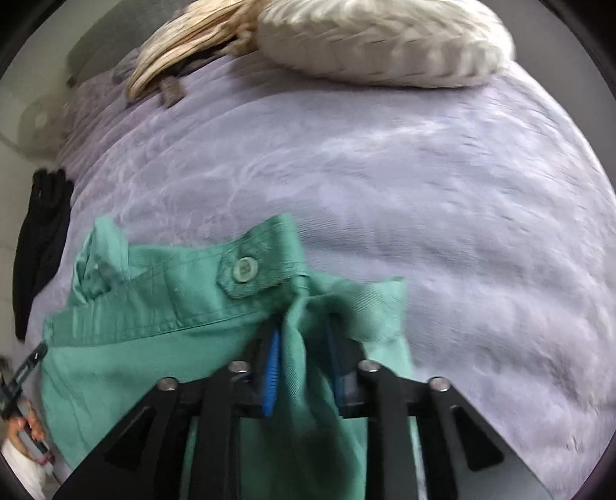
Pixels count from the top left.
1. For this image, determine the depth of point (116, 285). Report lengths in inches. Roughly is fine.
6
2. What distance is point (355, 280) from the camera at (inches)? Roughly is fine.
5
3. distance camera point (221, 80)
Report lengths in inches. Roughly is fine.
10
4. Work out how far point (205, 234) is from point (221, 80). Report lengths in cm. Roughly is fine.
27
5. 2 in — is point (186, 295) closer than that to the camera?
No.
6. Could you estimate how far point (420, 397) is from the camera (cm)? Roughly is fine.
7
